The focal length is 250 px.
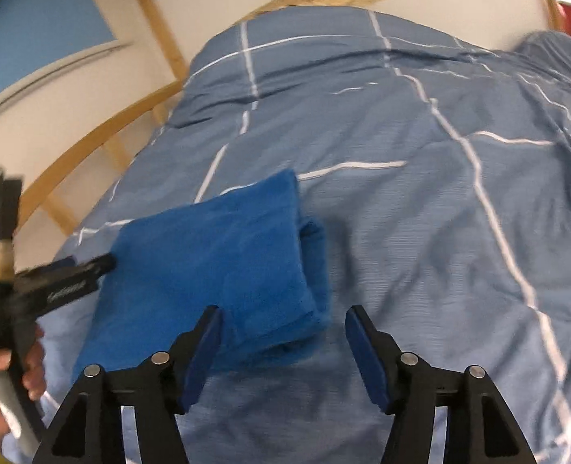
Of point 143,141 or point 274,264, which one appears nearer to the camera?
point 274,264

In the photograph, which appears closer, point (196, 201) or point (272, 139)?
point (196, 201)

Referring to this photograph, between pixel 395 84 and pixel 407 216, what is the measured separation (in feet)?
0.987

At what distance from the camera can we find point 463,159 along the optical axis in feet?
0.632

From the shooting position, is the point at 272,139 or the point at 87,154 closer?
the point at 272,139

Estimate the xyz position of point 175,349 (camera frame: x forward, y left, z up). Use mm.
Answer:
(76, 39, -42)

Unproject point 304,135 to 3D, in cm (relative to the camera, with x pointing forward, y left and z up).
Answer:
(31.4, -2.5, 12.7)

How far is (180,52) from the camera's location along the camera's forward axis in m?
0.874

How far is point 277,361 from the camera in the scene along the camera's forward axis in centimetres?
12.4

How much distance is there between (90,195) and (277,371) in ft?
2.391

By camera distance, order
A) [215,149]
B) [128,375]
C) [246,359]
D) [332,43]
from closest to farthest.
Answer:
[128,375]
[246,359]
[215,149]
[332,43]

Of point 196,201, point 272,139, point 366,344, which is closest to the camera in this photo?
point 366,344

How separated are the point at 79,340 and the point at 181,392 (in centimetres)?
26.3

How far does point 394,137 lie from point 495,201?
133 millimetres

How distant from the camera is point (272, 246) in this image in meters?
0.126

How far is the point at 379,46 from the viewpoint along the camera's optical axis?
17.77 inches

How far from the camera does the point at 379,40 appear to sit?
45.0cm

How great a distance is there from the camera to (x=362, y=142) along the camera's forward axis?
0.861 feet

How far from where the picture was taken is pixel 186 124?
1.928 feet

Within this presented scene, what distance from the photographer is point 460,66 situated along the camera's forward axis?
1.251 ft

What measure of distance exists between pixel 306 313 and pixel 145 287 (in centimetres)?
12.6

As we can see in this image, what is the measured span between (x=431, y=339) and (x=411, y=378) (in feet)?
0.239

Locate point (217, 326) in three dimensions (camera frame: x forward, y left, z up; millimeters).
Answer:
(99, 29, -40)
